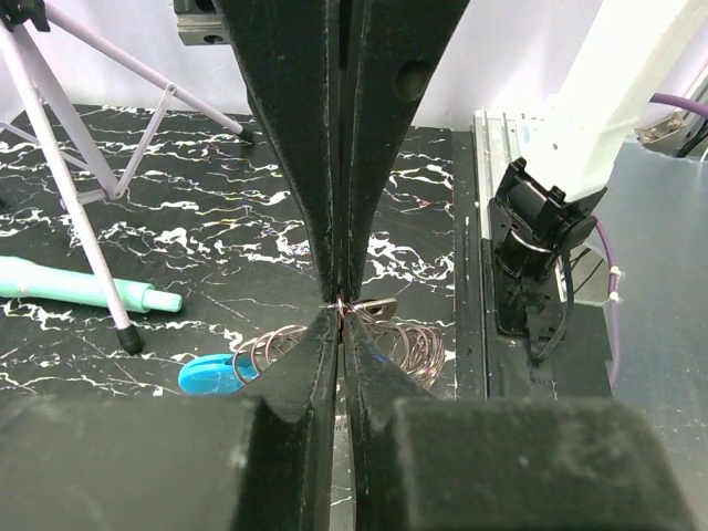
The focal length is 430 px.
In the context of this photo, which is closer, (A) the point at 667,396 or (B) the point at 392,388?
(B) the point at 392,388

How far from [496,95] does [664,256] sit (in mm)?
324

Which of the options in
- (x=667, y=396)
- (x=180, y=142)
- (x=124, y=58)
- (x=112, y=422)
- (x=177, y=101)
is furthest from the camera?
(x=177, y=101)

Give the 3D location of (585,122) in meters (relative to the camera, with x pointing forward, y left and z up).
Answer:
(0.327, -0.183, 0.112)

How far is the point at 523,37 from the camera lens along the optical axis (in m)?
0.580

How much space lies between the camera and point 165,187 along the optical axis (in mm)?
596

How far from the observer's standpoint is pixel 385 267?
51.2cm

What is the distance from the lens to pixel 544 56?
59.9 centimetres

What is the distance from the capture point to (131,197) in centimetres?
58.6

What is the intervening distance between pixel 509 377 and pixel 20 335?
519mm

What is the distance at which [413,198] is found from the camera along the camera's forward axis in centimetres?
57.8

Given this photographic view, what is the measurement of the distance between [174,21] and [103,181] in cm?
26.9

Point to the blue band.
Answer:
(211, 375)

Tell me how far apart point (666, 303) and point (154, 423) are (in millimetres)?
585

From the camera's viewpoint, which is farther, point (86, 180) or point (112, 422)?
point (86, 180)

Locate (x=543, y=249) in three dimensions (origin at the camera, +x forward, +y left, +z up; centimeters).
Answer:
(43.6, -20.0, 2.0)

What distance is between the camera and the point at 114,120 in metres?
0.694

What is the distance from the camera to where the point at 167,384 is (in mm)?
430
